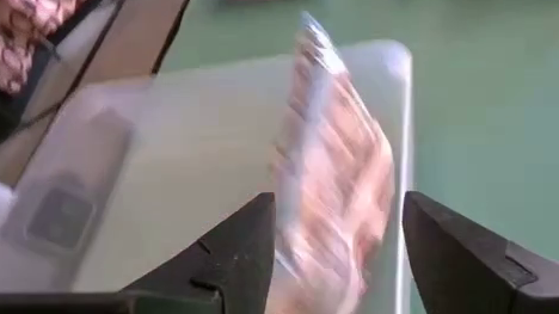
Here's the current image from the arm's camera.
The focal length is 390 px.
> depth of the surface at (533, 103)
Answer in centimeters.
22.0 cm
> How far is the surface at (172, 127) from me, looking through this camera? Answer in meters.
0.318 m
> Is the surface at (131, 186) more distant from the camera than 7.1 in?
Yep
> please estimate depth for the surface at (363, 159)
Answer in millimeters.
155 mm
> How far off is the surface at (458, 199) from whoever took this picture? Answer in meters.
0.211 m
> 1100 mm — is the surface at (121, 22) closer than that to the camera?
Nope
